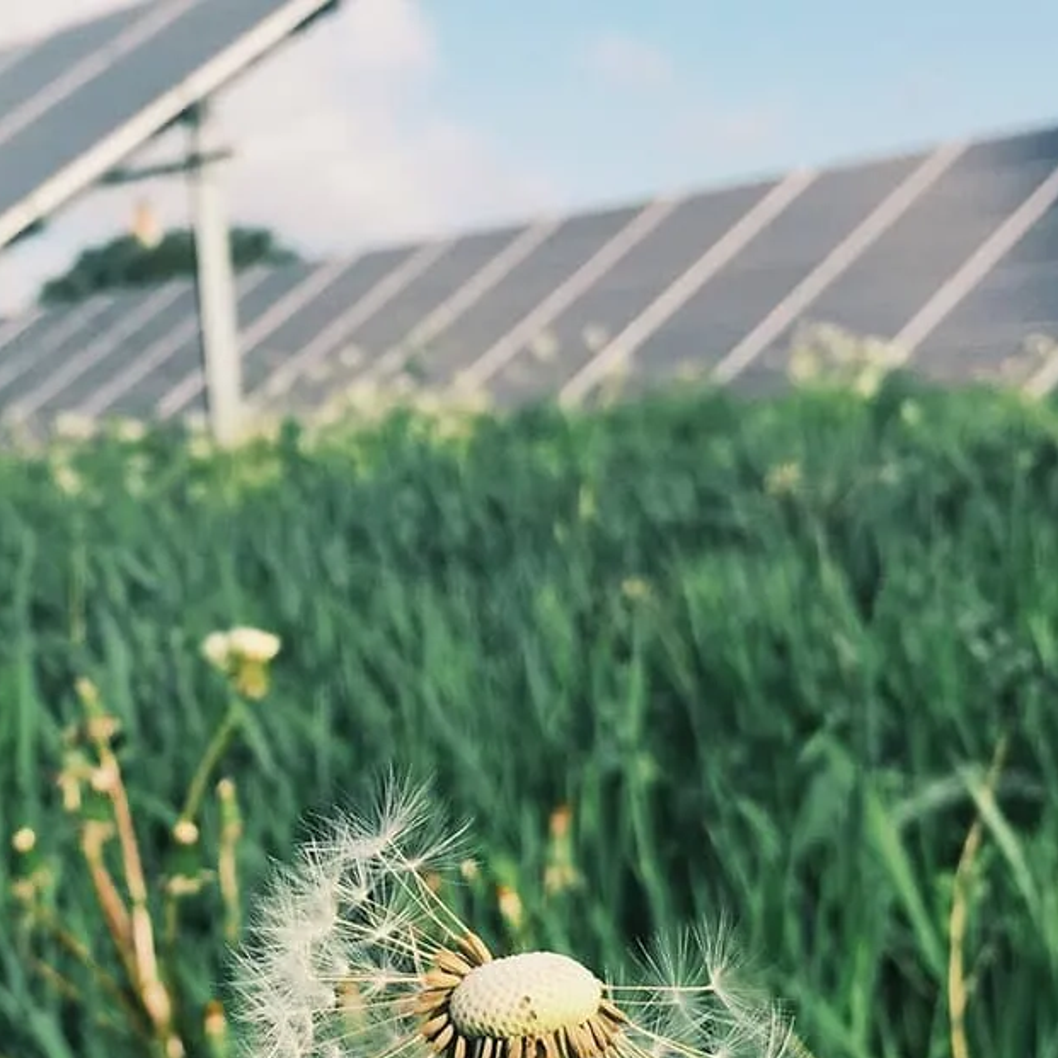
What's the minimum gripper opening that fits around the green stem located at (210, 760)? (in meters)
0.004 metres
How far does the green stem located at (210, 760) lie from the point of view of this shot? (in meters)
0.662 metres
